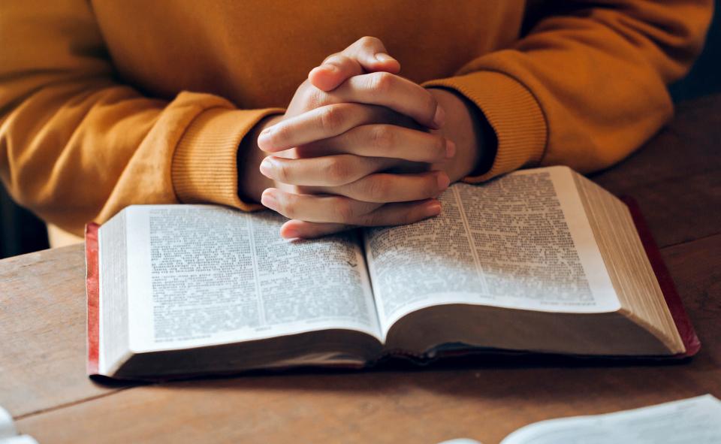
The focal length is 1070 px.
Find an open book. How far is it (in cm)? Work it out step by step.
Position in the image: (379, 284)
Edge pixels: (91, 297), (672, 288)
Size in pixels = √((672 − 91)² + (297 − 288)²) = 581 px
True size ≈ 26.9 cm
Distance from the camera = focal length × true size / size in pixels = 1070 × 26.9 / 581 = 49.5 cm
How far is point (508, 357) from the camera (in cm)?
49.2
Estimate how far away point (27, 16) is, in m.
0.604
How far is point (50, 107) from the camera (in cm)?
62.9
